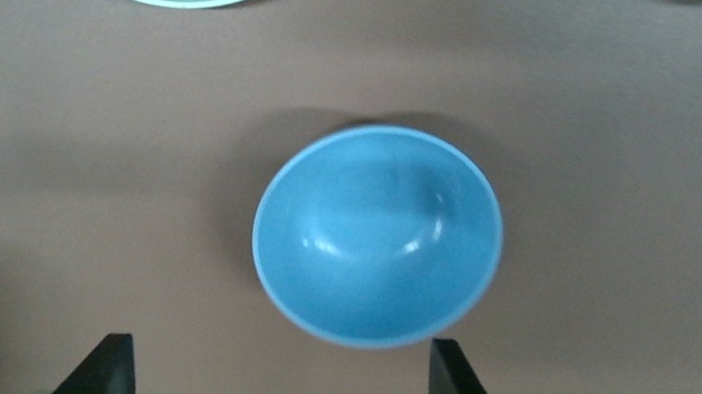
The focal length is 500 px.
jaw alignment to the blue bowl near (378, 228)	5 centimeters right; 1 centimeter up
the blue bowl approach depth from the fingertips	16 centimeters
